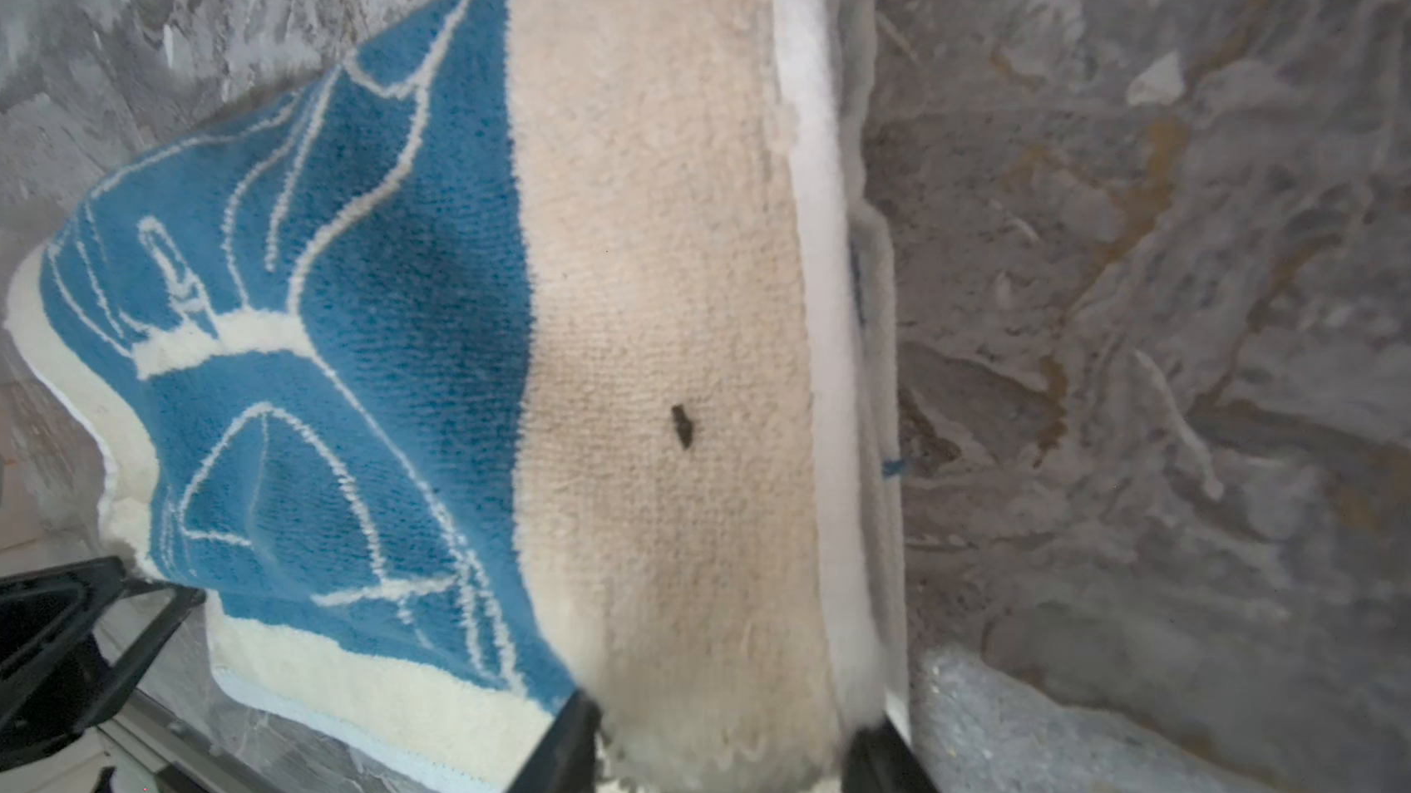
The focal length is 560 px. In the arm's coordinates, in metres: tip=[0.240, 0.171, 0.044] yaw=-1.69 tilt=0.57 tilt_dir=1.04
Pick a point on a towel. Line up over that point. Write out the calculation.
Towel: pixel (459, 338)
Spot straight below the gripper: (713, 718)
Error right in the picture ≈ -0.042 m
Error up in the picture ≈ 0.058 m
Picture right, in the arm's axes = (cos(yaw), sin(yaw)) = (cos(-1.69), sin(-1.69)) = (-0.119, -0.993)
Picture up, in the arm's axes = (-sin(yaw), cos(yaw)) = (0.993, -0.119)
Move = error right × picture right + error up × picture up = -0.042 × (-0.119, -0.993) + 0.058 × (0.993, -0.119) = (0.063, 0.035) m
Target = tip + move = (0.240, 0.171) + (0.063, 0.035) = (0.303, 0.206) m
Distance to move = √(0.063² + 0.035²) = 0.072 m
Lined up to begin with (within 0.02 m)? 0.072 ≥ 0.02, so no
